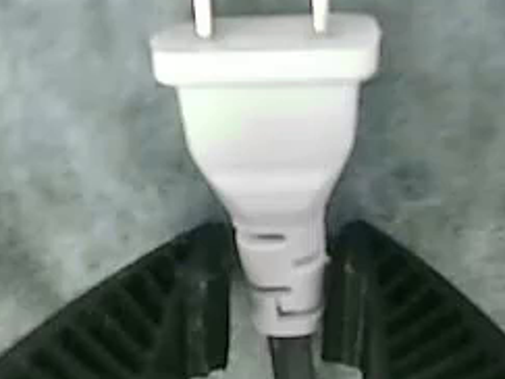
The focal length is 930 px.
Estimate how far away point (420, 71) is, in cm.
11.4
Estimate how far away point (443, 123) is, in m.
0.116
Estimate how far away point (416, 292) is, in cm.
10.8
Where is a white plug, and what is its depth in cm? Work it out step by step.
Position in the image: (267, 84)
Edge pixels: (178, 91), (355, 131)
Apparent span = √((355 - 178)² + (131 - 91)²) = 181 px
Real span ≈ 2.0 cm
Depth = focal length × real span / apparent span = 930 × 2.0 / 181 = 10.3 cm
